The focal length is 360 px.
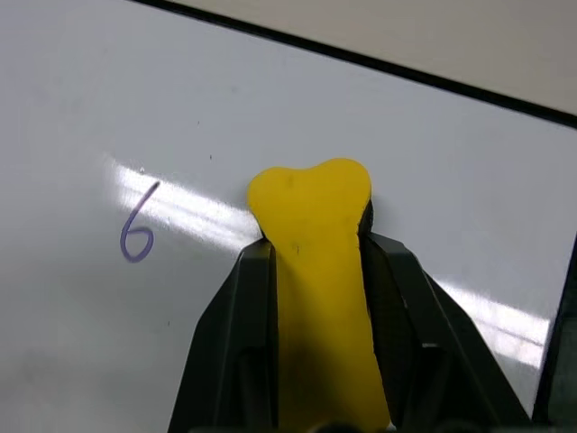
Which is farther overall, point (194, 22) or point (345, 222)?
point (194, 22)

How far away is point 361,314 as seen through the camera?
8.8 centimetres

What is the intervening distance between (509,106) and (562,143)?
20 mm

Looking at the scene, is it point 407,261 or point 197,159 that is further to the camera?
point 197,159

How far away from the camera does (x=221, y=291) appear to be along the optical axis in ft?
0.25

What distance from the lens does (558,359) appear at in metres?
0.10

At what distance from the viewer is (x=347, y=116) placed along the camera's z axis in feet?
0.40

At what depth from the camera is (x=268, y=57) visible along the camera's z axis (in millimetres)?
129

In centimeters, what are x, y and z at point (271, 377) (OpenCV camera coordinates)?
(-0.2, 3.1, 6.8)

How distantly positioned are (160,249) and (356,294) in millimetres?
66

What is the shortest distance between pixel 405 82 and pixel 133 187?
10.1 centimetres

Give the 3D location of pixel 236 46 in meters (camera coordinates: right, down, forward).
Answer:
(-0.017, -0.063, 0.131)

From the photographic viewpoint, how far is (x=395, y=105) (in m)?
0.12

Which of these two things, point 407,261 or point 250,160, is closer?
point 407,261

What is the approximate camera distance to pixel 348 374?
0.279 feet

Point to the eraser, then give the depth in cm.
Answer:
(312, 234), 9.4 cm

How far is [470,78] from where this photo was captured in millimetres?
122

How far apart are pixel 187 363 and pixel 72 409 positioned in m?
0.07
